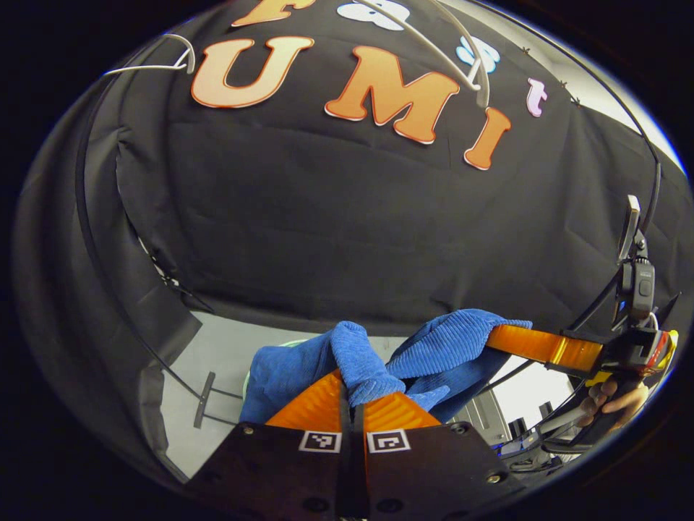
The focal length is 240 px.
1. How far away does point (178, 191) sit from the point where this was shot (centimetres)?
Looks like 53.7 cm.
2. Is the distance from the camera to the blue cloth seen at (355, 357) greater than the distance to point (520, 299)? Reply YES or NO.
NO
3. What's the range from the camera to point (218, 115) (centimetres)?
Its depth is about 39.9 cm.
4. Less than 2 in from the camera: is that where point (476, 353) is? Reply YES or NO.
NO
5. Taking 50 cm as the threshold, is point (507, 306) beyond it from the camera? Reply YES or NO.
YES
